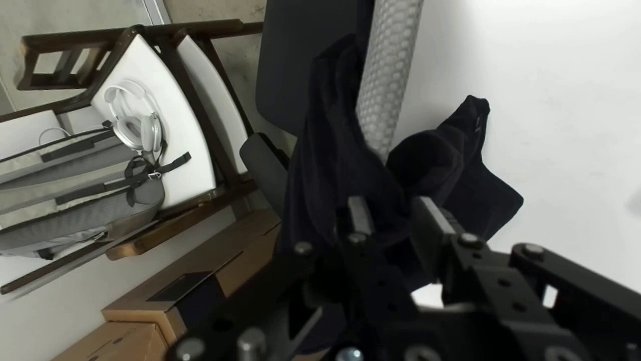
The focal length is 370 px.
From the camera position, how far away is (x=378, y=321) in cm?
8.4

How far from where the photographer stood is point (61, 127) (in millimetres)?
1058

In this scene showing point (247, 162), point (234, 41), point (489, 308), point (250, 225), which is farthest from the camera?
point (234, 41)

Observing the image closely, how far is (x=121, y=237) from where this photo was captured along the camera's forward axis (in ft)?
3.311

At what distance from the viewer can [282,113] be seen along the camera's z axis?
0.852 m

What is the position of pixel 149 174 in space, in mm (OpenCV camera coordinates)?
(-471, -20, 1007)

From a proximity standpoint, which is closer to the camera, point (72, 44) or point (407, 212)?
point (407, 212)

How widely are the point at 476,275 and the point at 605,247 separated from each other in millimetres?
431

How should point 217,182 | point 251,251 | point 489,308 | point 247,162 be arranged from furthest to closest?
point 251,251 → point 217,182 → point 247,162 → point 489,308

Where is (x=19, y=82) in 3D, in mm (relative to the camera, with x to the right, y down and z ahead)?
(-715, -234, 872)

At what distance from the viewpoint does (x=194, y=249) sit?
1.279 meters

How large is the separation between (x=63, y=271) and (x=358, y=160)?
43.45 inches

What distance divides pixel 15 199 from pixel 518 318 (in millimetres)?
1163

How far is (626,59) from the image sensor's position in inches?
14.20

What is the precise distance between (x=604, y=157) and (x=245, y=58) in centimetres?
138.1

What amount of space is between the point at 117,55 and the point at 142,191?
1.152 ft

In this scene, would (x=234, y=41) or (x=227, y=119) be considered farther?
(x=234, y=41)

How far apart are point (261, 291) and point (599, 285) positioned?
3.76 inches

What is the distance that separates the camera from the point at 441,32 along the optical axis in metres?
0.434

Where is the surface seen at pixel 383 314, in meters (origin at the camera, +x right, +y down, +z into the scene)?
(0.015, 0.031, 0.087)

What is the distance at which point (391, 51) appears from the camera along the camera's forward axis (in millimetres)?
151

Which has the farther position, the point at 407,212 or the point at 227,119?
the point at 227,119

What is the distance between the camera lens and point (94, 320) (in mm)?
1032
